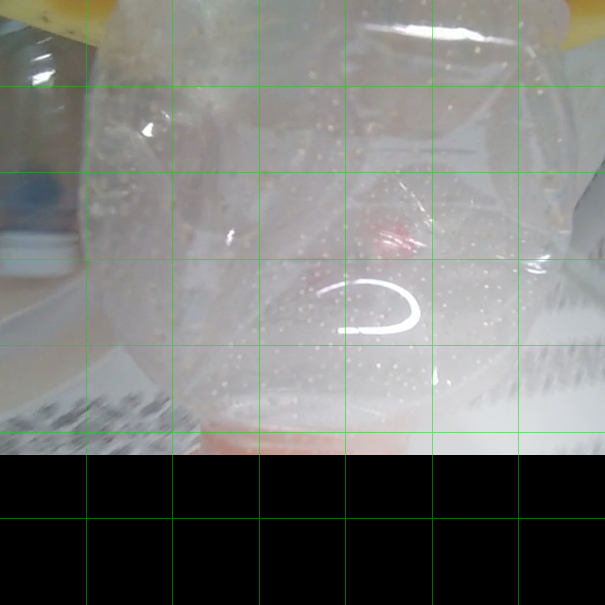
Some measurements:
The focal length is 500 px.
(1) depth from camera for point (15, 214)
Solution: Roughly 228mm.
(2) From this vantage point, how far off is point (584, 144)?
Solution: Roughly 697mm.
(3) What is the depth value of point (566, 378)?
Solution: Roughly 583mm.
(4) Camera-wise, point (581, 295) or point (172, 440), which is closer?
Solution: Point (172, 440).
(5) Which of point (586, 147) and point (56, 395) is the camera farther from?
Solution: Point (586, 147).
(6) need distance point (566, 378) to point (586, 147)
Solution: Roughly 340mm.
